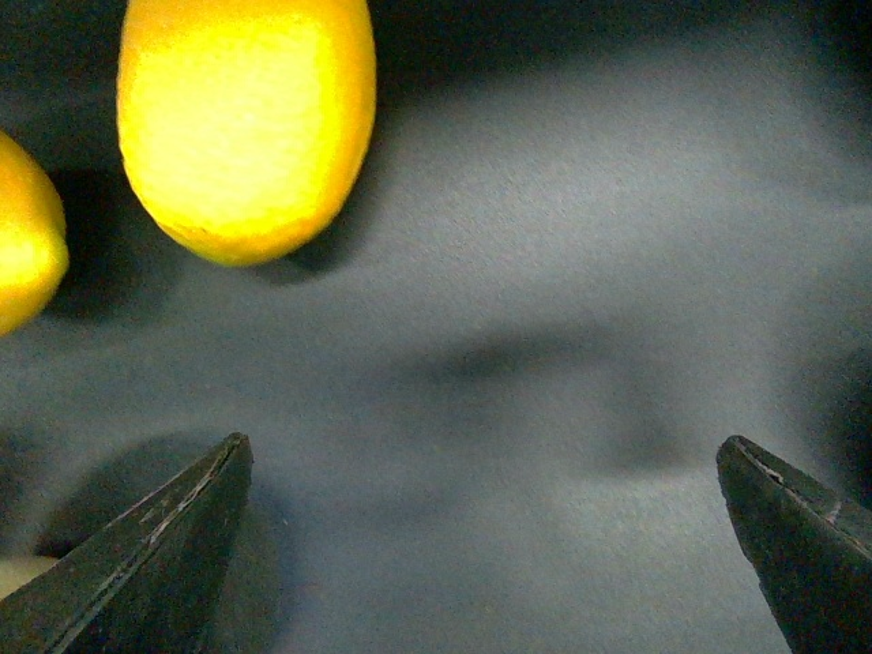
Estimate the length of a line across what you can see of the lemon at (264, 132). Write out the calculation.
True span ≈ 6.1 cm
Edges: (117, 132), (371, 132)
Span in pixels = 371 - 117 = 254 px
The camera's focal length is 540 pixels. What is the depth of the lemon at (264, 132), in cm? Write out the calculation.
Distance from the camera = focal length · true span / span in pixels = 540 · 6.1 / 254 = 13.0 cm
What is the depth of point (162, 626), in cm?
7.4
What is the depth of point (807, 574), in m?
0.079
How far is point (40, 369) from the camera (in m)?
0.177
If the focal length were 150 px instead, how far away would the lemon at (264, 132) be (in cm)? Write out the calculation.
Distance from the camera = focal length · true span / span in pixels = 150 · 6.1 / 254 = 3.6 cm
